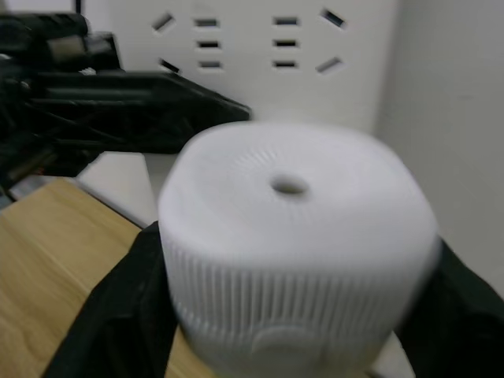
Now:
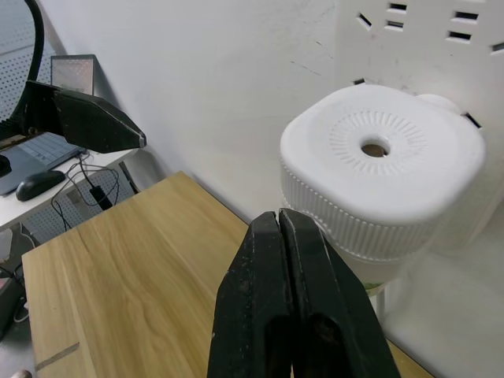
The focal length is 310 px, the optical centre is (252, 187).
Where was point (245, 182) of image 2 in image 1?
[127, 185]
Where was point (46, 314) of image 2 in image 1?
out of view
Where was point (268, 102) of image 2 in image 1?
hidden
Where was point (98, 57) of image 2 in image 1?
out of view
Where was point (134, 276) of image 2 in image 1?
[9, 301]
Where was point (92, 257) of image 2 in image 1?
out of view
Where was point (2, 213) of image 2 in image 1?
out of view
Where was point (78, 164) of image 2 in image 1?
out of view
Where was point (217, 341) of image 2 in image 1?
on the gripper
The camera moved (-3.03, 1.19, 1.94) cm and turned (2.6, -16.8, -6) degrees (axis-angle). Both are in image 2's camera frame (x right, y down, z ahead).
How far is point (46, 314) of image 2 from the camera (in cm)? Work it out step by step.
Same point in image 1: out of view, so can't triangulate
Depth ≈ 39.7 cm
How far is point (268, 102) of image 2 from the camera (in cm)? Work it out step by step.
Same point in image 1: hidden, so can't triangulate
Depth ≈ 26.5 cm
